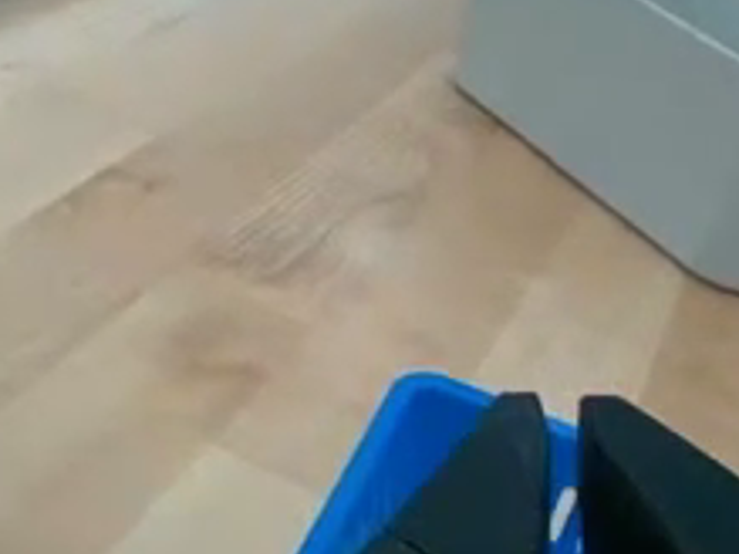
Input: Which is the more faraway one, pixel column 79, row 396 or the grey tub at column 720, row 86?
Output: the grey tub at column 720, row 86
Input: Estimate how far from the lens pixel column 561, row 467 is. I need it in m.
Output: 0.230 m
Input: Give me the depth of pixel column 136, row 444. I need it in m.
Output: 0.286 m
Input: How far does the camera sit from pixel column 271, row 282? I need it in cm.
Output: 34.9 cm
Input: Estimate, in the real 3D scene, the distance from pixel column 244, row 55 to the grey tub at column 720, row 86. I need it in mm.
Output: 205 mm
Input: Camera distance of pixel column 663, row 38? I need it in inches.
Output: 15.0 in
